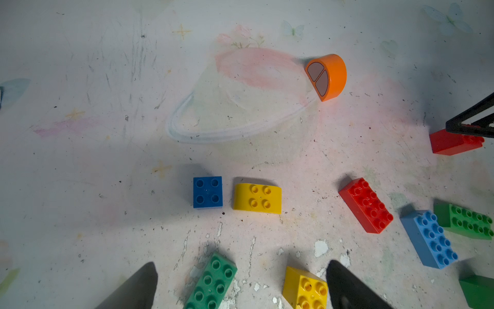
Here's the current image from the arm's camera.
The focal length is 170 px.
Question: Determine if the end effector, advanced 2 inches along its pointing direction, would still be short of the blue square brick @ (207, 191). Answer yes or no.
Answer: Yes

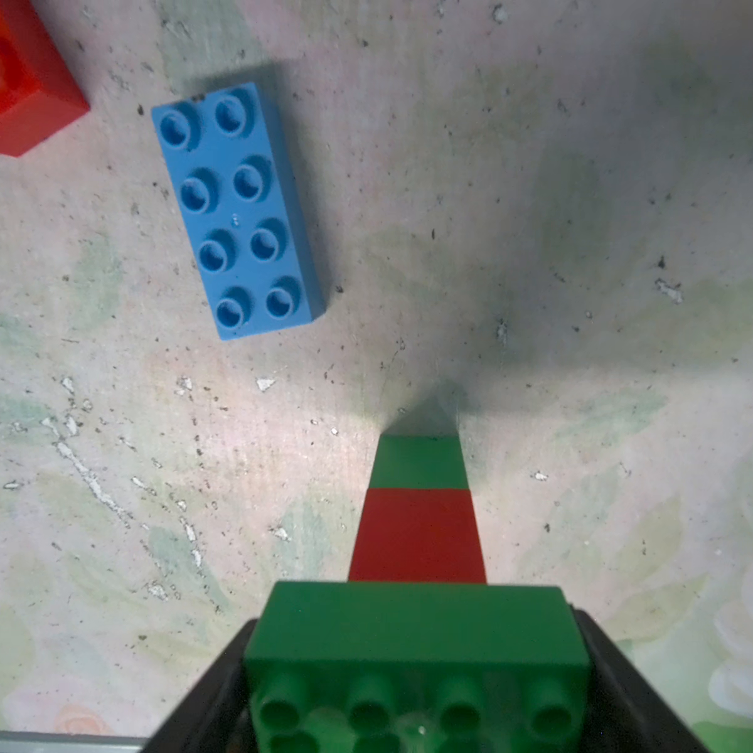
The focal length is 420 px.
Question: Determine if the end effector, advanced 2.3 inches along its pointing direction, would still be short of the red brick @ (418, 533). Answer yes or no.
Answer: No

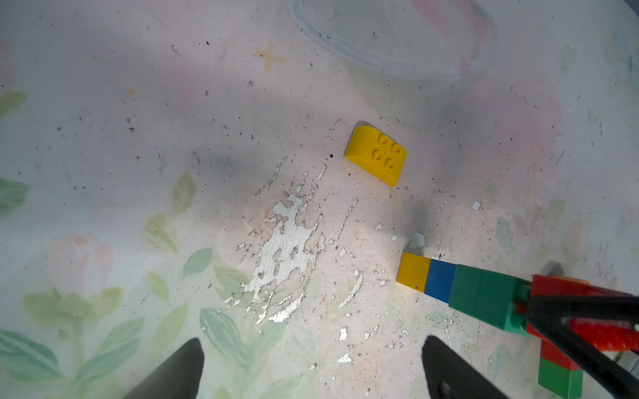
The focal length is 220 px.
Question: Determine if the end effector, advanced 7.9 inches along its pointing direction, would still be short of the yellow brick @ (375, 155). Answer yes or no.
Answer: No

